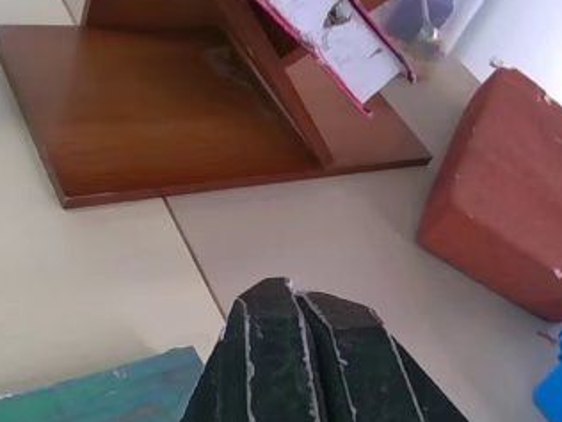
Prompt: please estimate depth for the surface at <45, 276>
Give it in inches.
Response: 13.6 in.

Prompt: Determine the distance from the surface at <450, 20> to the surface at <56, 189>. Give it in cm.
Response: Somewhere around 42.2 cm.

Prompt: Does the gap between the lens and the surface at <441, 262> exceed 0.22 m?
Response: yes

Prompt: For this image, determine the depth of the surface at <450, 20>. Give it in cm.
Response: Roughly 65.5 cm from the viewpoint.

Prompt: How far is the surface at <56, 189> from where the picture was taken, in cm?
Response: I'd say 38.2 cm.

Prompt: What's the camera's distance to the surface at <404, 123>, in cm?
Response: Roughly 57.7 cm.

